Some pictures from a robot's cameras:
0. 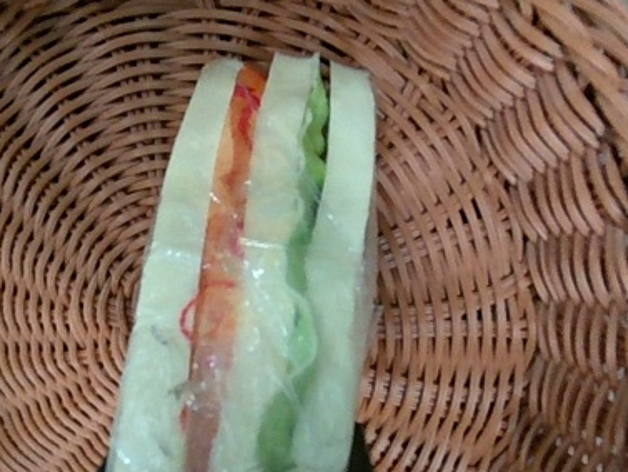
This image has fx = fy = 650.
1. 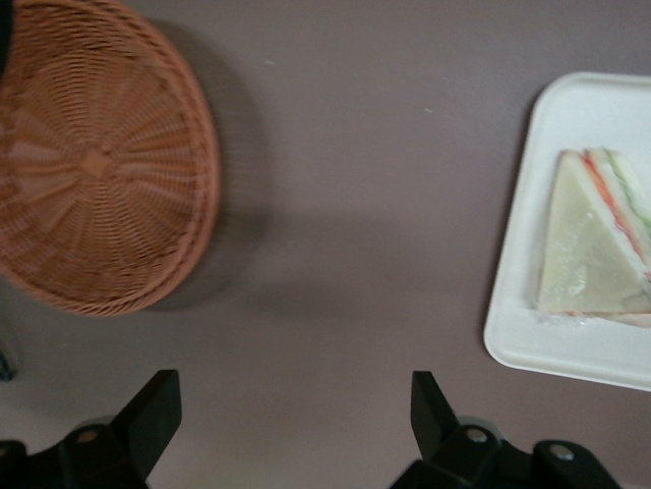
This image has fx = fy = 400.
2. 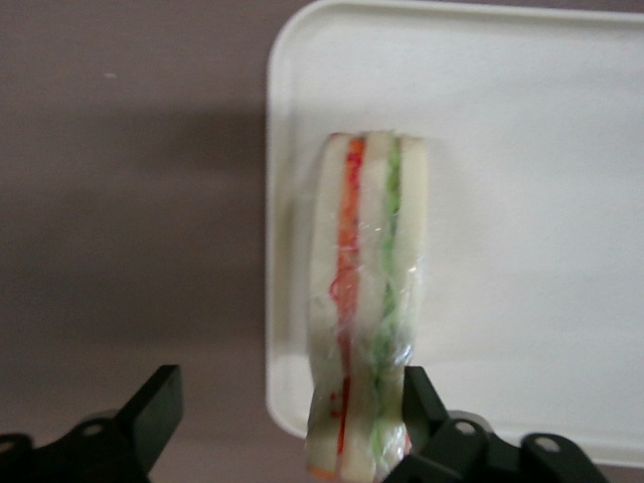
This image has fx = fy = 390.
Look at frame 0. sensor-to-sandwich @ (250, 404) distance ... 117 millimetres.
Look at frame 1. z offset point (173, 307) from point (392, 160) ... 71 millimetres.
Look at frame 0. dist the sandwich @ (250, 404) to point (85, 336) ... 124 millimetres.
